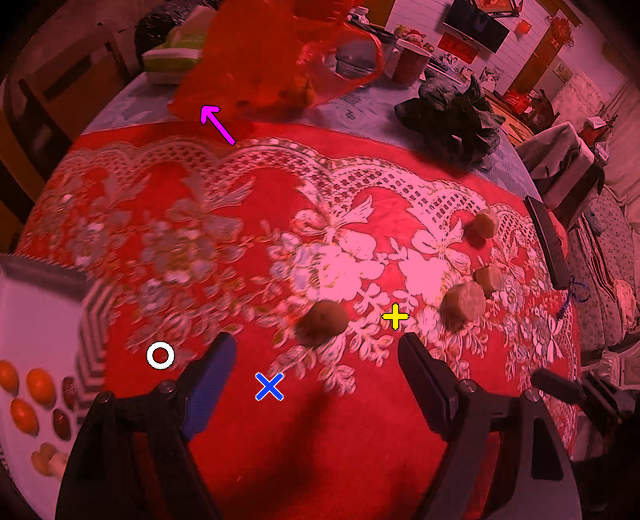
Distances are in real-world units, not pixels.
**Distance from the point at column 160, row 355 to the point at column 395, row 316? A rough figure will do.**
~17 centimeters

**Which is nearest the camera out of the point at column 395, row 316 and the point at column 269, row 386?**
The point at column 269, row 386 is nearer the lens.

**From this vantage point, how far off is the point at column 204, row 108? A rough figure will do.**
20 centimeters or so.

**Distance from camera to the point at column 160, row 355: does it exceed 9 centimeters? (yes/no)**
Yes

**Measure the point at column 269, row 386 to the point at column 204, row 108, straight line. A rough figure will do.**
I'd say 27 centimeters.

